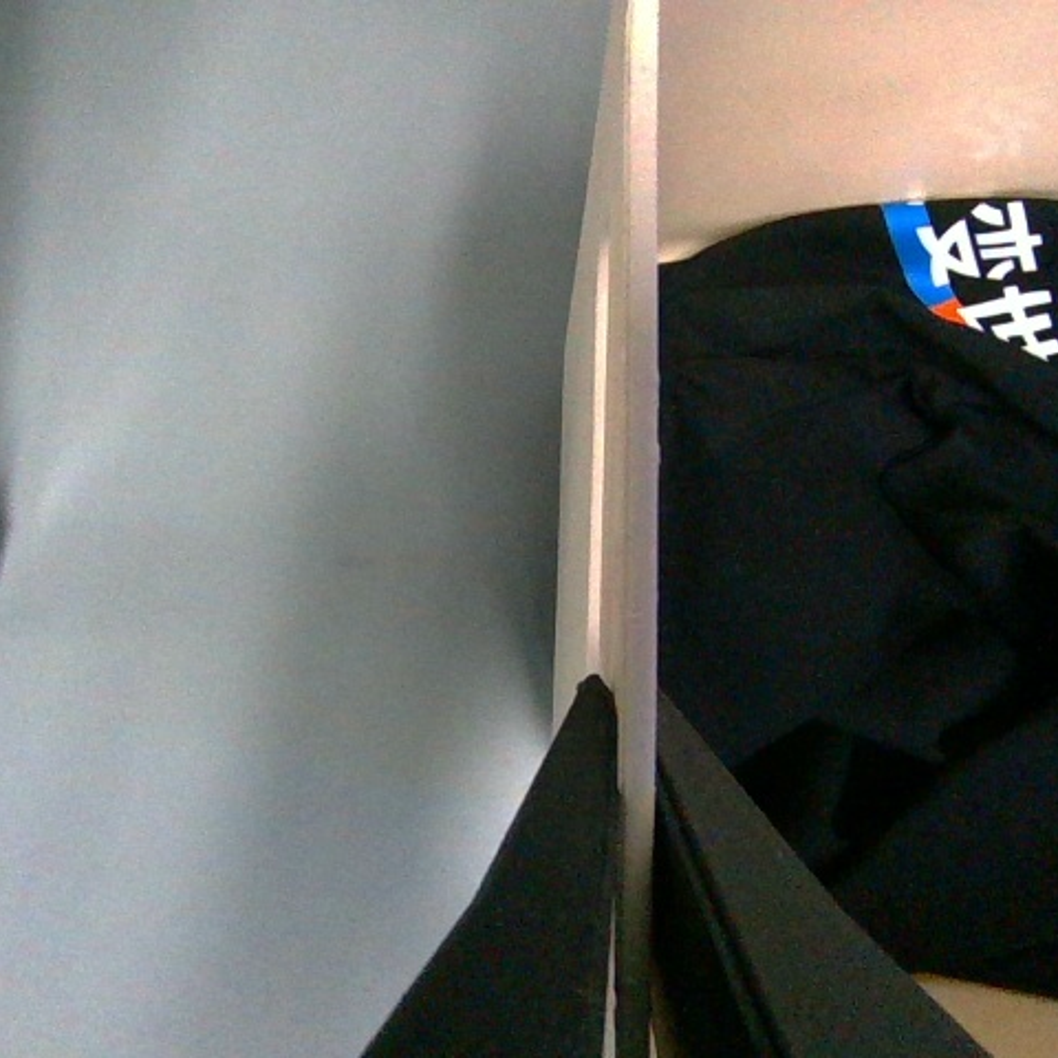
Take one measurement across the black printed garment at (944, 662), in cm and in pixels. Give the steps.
Real size: about 23.2 cm
Edges: (944, 203), (944, 970)
Apparent size = 970 - 203 = 767 px
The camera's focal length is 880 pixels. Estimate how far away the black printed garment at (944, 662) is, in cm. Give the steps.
Distance from the camera = focal length * real size / apparent size = 880 * 23.2 / 767 = 26.6 cm
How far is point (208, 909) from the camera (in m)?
0.334
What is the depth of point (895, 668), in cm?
26.2
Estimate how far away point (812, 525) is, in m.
0.270
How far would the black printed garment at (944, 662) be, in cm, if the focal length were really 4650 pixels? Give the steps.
Distance from the camera = focal length * real size / apparent size = 4650 * 23.2 / 767 = 140.7 cm
